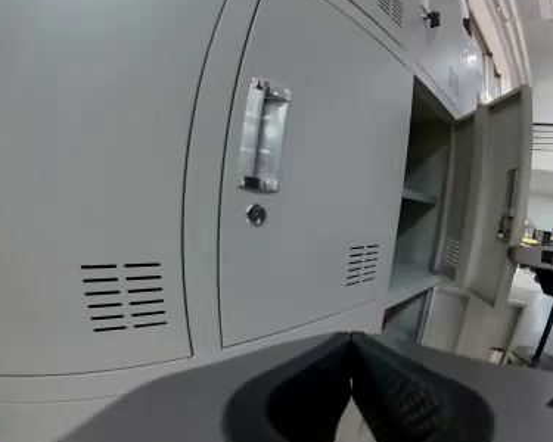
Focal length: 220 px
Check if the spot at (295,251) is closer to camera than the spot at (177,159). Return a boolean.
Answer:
false
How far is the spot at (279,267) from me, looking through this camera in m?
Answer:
0.247 m
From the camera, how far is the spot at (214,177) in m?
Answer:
0.202 m
